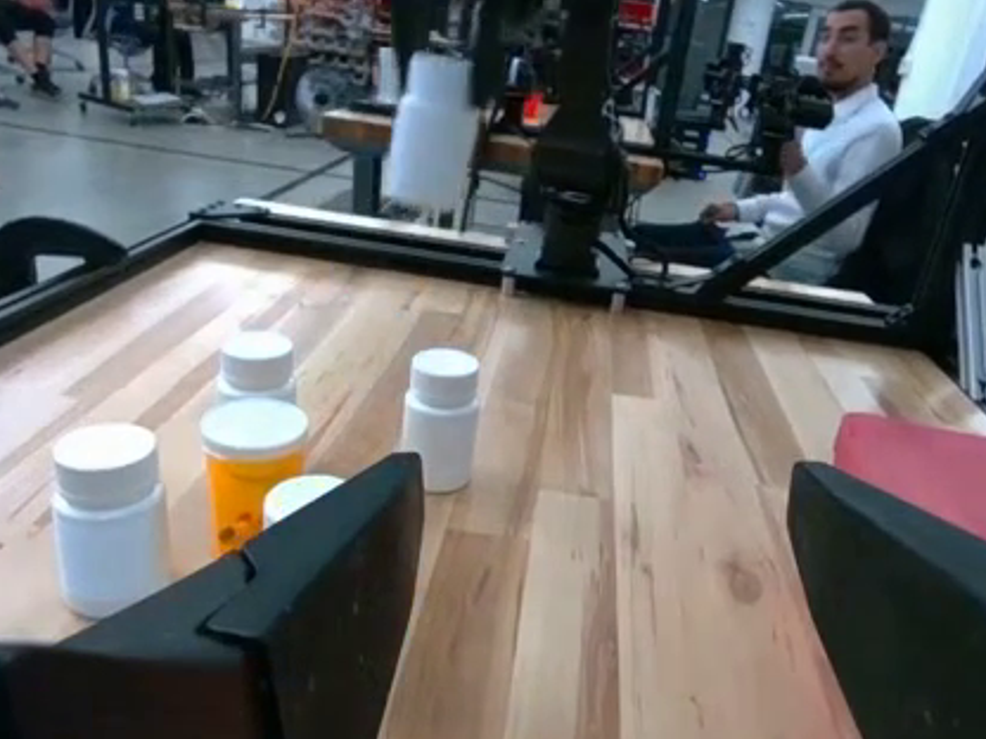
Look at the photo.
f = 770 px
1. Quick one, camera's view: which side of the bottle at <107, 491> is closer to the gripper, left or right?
right
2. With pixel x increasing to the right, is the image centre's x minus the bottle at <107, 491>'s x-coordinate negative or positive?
positive
